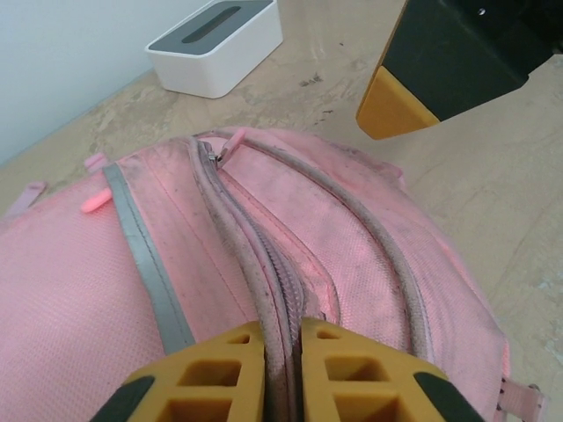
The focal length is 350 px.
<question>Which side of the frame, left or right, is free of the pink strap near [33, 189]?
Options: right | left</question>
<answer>right</answer>
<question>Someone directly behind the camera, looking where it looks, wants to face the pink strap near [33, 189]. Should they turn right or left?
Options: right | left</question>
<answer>left</answer>
